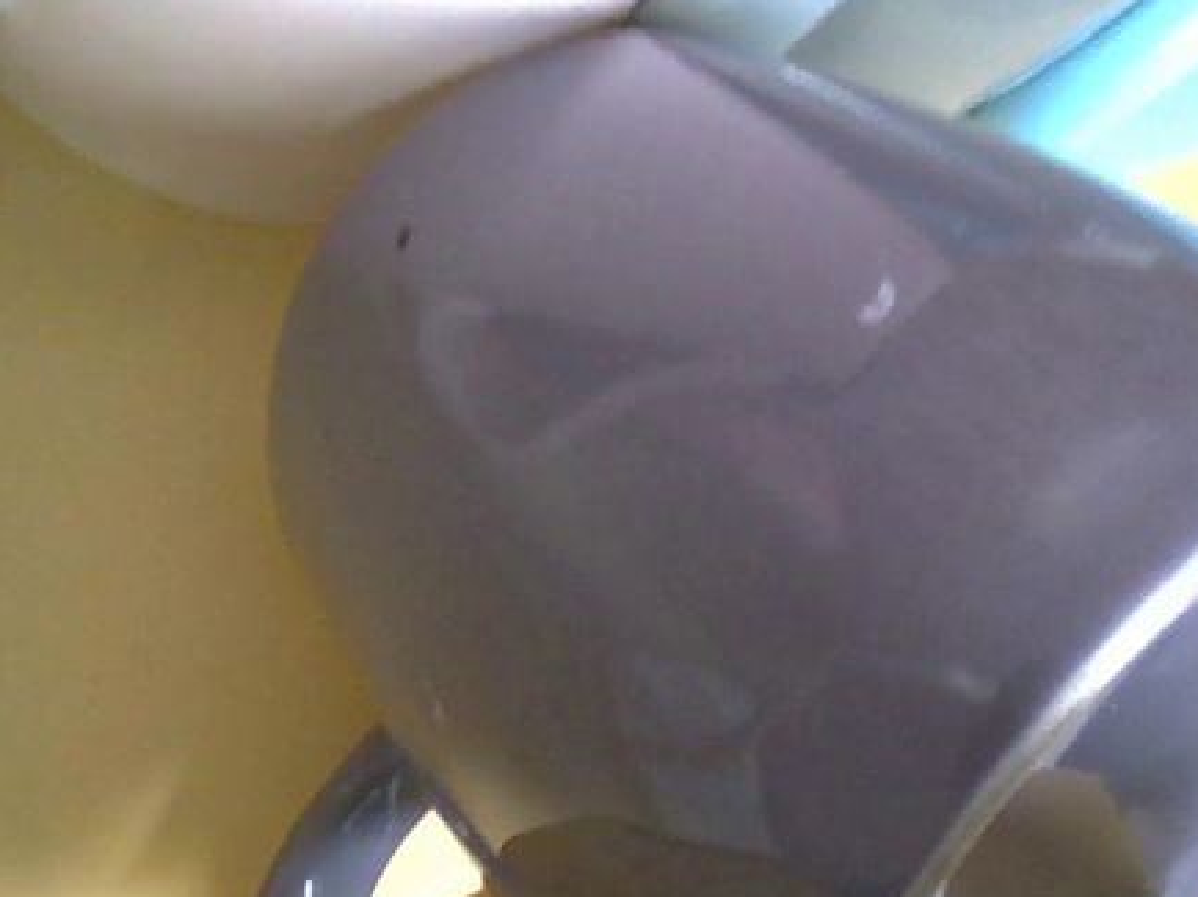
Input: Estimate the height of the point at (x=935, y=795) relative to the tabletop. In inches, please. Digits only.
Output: 4.0
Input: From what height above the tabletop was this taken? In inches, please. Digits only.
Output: 5.6
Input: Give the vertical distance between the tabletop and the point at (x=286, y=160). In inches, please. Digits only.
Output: 0.8
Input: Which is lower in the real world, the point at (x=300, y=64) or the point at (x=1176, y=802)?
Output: point at (x=300, y=64)
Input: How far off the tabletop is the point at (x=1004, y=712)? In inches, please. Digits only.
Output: 4.1
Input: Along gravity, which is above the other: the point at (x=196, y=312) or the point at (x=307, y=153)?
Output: point at (x=307, y=153)
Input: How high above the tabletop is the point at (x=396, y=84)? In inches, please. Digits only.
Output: 1.5
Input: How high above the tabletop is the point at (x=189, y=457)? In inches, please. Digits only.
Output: 0.0
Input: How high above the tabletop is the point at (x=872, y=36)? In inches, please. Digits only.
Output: 1.6
